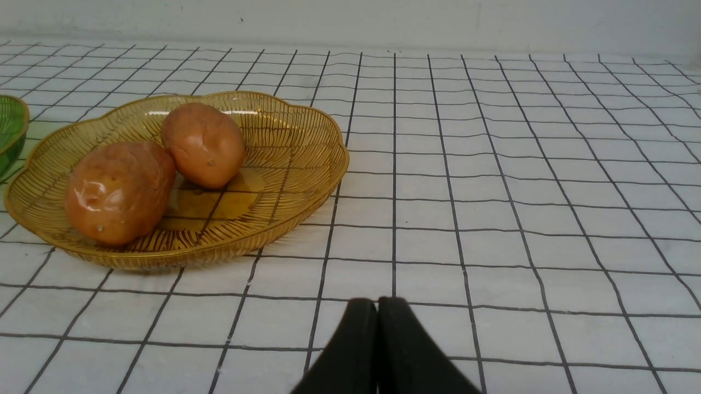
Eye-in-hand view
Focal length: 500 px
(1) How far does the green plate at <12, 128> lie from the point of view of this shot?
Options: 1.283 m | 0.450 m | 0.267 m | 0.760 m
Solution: 0.450 m
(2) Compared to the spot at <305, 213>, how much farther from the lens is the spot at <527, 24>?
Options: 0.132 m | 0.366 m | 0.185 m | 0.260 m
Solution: 0.366 m
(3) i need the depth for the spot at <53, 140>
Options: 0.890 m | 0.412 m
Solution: 0.412 m
